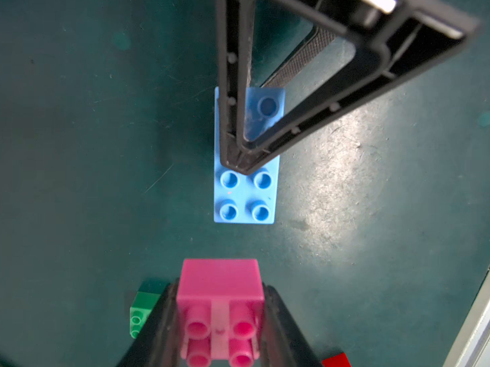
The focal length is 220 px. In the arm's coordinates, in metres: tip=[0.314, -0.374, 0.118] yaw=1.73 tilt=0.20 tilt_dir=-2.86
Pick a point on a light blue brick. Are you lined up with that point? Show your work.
Light blue brick: pixel (246, 193)
Going straight down, the gripper lands at: (223, 300)
Offset right in the image ≈ 0.012 m
Offset up in the image ≈ 0.030 m
Image right, in the arm's axes = (cos(yaw), sin(yaw)) = (cos(1.73), sin(1.73)) = (-0.159, 0.987)
Image up, in the arm's axes = (-sin(yaw), cos(yaw)) = (-0.987, -0.159)
Move = offset right · image right + offset up · image up = 0.012 · (-0.159, 0.987) + 0.030 · (-0.987, -0.159) = (-0.032, 0.007) m
New position = tip + move = (0.314, -0.374) + (-0.032, 0.007) = (0.282, -0.367) m
Distance to move = √((-0.032)² + 0.007²) = 0.033 m
Lined up (within 0.02 m)? 0.033 ≥ 0.02, so no
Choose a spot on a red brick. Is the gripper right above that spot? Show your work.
Red brick: pixel (338, 366)
Going straight down, the gripper lands at: (223, 300)
Offset right in the image ≈ 0.117 m
Offset up in the image ≈ -0.172 m
Image right, in the arm's axes = (cos(yaw), sin(yaw)) = (cos(1.73), sin(1.73)) = (-0.159, 0.987)
Image up, in the arm's axes = (-sin(yaw), cos(yaw)) = (-0.987, -0.159)
Move = offset right · image right + offset up · image up = 0.117 · (-0.159, 0.987) + (-0.172) · (-0.987, -0.159) = (0.151, 0.143) m
New position = tip + move = (0.314, -0.374) + (0.151, 0.143) = (0.465, -0.231) m
Distance to move = √(0.151² + 0.143²) = 0.208 m
Lined up (within 0.02 m)? 0.208 ≥ 0.02, so no
